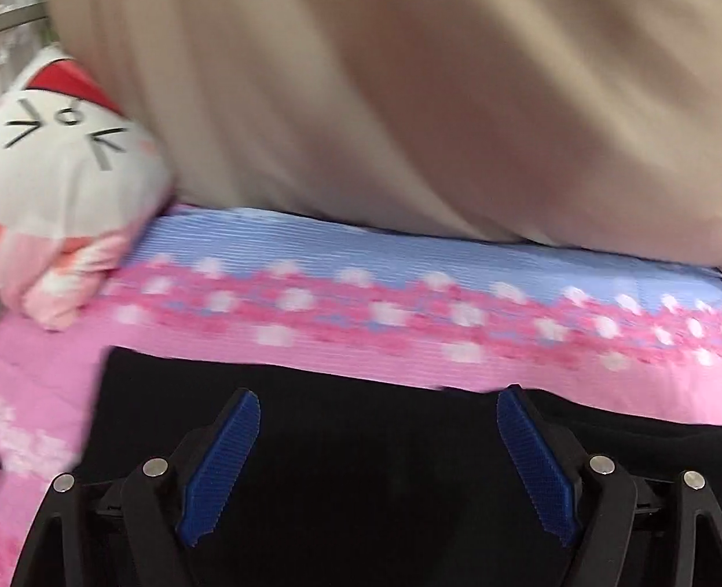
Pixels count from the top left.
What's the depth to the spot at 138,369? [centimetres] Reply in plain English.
The z-distance from the camera to the spot at 138,369 is 29.5 centimetres.

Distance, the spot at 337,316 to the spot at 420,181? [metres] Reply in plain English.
The actual distance between the spot at 337,316 and the spot at 420,181 is close to 0.188 metres.

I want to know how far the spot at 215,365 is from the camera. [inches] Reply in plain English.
The spot at 215,365 appears at a camera distance of 12.1 inches.

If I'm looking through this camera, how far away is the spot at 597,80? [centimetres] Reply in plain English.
The range from the camera to the spot at 597,80 is 23.0 centimetres.

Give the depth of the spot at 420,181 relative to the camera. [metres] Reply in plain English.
Seen from the camera, the spot at 420,181 lies at a depth of 0.413 metres.

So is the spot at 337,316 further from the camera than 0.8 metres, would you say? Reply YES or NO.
NO.

